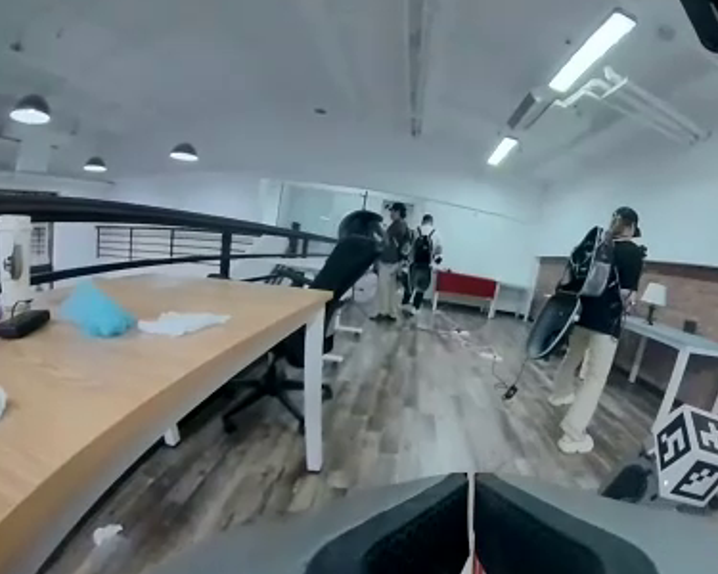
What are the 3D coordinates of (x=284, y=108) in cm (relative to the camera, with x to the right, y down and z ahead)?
(-158.6, -339.3, 552.8)

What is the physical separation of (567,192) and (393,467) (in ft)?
17.244

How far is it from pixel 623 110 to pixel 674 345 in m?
2.280

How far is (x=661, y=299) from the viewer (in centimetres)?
149.5

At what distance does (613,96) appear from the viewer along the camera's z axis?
1.803 meters

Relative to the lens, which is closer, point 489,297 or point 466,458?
point 466,458

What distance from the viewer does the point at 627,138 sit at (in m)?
2.556

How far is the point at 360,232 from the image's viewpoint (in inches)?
51.26

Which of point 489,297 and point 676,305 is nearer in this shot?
point 676,305

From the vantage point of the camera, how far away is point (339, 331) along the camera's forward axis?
3216 mm

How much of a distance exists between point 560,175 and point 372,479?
19.066ft

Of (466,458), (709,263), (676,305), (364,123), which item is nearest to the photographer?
(466,458)

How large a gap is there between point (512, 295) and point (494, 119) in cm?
329.5

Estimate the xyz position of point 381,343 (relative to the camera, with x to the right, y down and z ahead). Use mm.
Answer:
(219, 572, 2965)

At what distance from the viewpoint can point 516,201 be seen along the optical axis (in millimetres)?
5086

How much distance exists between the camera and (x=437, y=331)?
3585 mm

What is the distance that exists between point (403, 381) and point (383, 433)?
0.684m

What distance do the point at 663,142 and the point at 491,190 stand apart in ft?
10.791

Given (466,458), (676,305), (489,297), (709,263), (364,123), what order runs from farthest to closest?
(364,123) → (489,297) → (676,305) → (709,263) → (466,458)

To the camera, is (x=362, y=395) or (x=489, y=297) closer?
(x=362, y=395)

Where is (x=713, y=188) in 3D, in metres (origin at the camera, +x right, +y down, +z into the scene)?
(2.991, -1.114, 1.318)

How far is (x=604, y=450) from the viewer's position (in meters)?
1.095

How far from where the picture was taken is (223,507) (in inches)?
35.75
